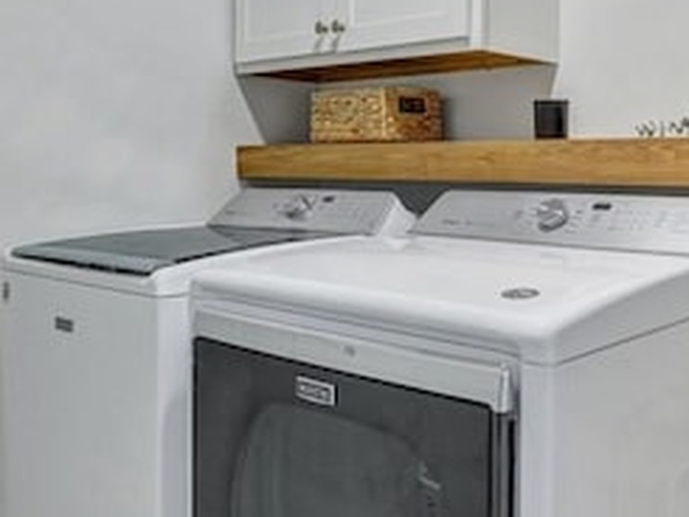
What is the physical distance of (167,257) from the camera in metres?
1.74

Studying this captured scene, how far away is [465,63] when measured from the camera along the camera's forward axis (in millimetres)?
2103

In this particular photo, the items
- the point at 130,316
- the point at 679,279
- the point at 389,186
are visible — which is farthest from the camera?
the point at 389,186

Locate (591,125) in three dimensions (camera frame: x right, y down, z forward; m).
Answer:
(0.59, -0.32, 1.92)

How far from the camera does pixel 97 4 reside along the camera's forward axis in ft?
7.34

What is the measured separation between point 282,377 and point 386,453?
240 mm

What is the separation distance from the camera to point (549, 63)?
1982 millimetres

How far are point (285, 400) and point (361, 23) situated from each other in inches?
40.0

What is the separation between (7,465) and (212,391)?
79 cm

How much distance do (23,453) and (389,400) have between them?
1.12 metres

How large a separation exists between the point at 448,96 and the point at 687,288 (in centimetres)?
113

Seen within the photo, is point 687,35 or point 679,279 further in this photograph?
point 687,35

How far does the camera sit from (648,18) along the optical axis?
1780 mm

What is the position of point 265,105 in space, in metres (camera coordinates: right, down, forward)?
(-0.22, -0.48, 2.63)

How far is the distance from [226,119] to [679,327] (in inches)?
63.0

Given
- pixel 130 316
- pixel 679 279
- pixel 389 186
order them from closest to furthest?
1. pixel 679 279
2. pixel 130 316
3. pixel 389 186

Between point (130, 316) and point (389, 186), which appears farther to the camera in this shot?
point (389, 186)

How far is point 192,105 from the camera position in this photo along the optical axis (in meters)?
2.44

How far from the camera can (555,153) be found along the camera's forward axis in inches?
69.5

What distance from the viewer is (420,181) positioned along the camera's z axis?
7.12 feet

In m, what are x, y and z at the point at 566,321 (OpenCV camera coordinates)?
(0.30, 0.08, 1.09)

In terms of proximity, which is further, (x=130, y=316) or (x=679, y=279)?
(x=130, y=316)

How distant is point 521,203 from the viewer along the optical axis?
181 cm
